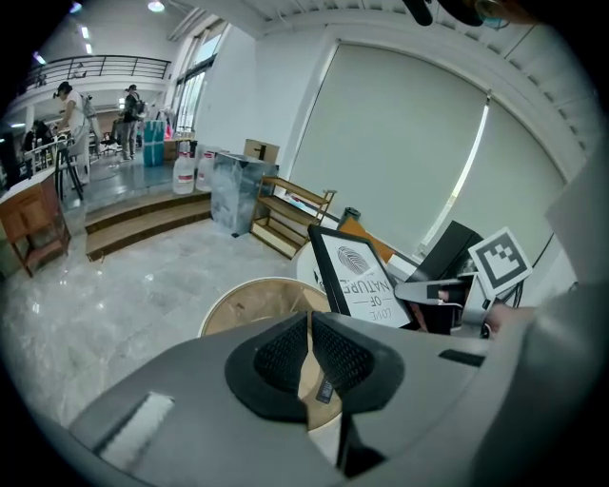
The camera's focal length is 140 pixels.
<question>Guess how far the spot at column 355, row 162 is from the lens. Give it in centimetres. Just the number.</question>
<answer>134.6</answer>
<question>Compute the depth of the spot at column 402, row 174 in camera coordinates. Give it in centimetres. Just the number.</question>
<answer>117.8</answer>
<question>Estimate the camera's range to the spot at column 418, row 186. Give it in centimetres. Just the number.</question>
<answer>114.8</answer>
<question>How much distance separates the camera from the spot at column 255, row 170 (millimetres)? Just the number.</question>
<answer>1232</answer>
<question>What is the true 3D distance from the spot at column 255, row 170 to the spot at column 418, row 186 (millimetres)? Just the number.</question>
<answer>1580</answer>
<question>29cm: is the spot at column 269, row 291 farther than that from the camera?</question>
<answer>yes</answer>
